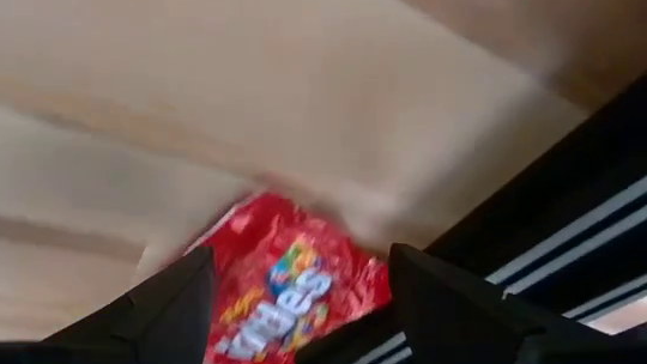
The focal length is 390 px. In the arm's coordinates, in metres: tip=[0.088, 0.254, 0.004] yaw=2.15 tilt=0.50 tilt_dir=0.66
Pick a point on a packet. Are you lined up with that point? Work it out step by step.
Packet: at (288, 292)
Where the gripper would land: (307, 249)
Offset right in the image ≈ -0.006 m
Offset up in the image ≈ -0.015 m
Image right, in the arm's axes = (cos(yaw), sin(yaw)) = (cos(2.15), sin(2.15)) = (-0.547, 0.837)
Image up, in the arm's axes = (-sin(yaw), cos(yaw)) = (-0.837, -0.547)
Move = offset right · image right + offset up · image up = -0.006 · (-0.547, 0.837) + (-0.015) · (-0.837, -0.547) = (0.016, 0.003) m
Target = tip + move = (0.088, 0.254) + (0.016, 0.003) = (0.104, 0.257) m
Distance to move = √(0.016² + 0.003²) = 0.016 m
Lined up (within 0.02 m)? 0.016 < 0.02, so yes
